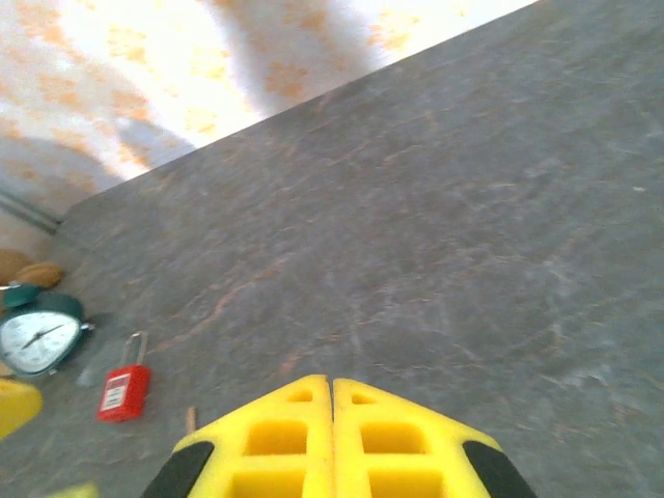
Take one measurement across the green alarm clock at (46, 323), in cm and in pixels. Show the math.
Actual size: about 9.3 cm
Edges: (46, 292), (46, 372)
Size in pixels = 372 - 292 = 80 px
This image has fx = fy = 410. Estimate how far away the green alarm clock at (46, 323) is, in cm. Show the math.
Depth = focal length * actual size / size in pixels = 410 * 9.3 / 80 = 47.7 cm
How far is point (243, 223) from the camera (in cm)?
45.3
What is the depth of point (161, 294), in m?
0.46
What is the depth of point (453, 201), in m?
0.33
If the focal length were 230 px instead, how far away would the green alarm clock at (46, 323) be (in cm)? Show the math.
Depth = focal length * actual size / size in pixels = 230 * 9.3 / 80 = 26.7 cm
